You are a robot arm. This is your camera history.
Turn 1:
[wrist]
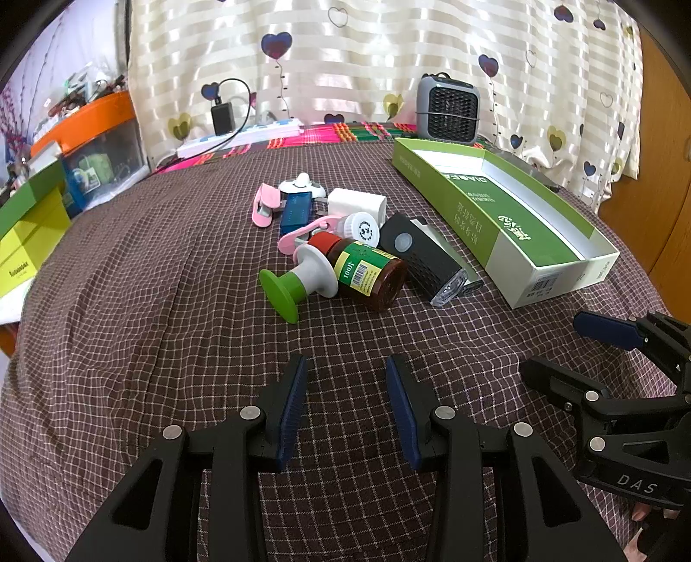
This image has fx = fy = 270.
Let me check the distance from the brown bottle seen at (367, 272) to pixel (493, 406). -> 9.1cm
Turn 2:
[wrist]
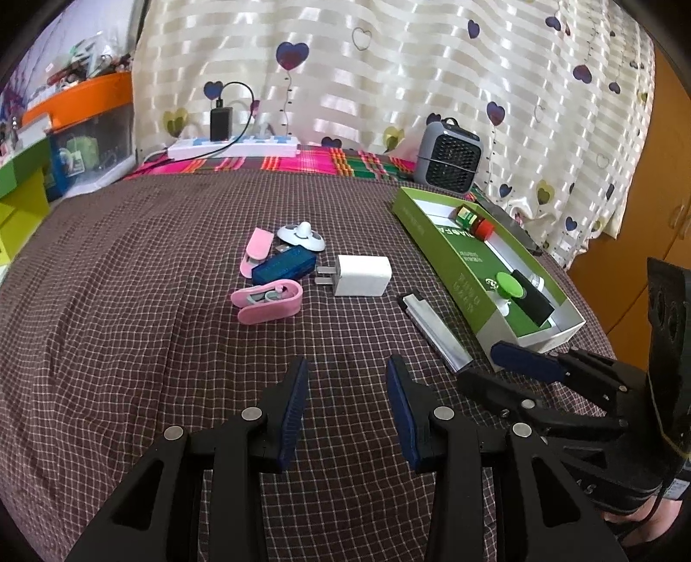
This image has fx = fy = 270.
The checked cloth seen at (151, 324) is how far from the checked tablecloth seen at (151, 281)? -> 4.7cm
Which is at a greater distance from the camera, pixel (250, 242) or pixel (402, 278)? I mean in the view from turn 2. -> pixel (402, 278)
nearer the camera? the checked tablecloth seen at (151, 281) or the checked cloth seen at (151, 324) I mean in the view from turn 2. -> the checked cloth
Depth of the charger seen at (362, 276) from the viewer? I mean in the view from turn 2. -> 18.9cm
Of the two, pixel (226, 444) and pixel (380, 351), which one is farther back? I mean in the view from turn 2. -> pixel (380, 351)
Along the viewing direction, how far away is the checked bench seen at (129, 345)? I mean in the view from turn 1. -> 12.5cm
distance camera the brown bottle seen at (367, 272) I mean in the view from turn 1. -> 13.1cm
